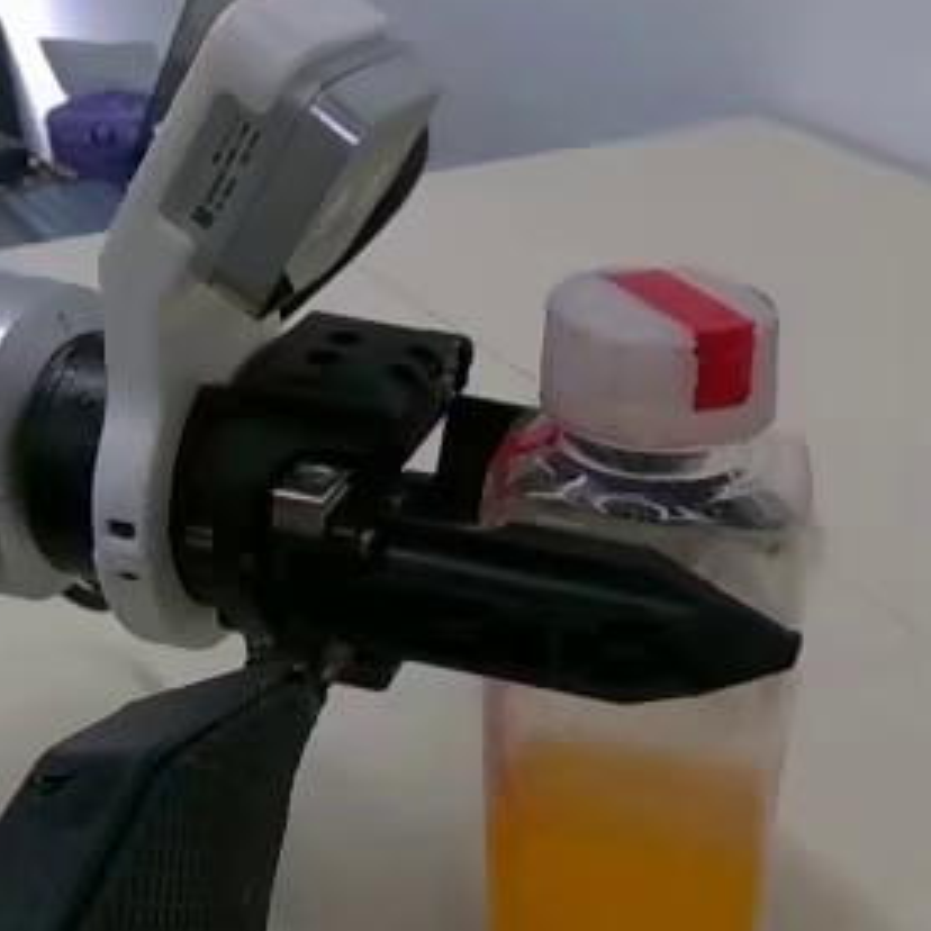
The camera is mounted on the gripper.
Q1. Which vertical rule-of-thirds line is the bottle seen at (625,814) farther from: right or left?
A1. Left.

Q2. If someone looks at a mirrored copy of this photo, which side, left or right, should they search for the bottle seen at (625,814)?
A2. Left.

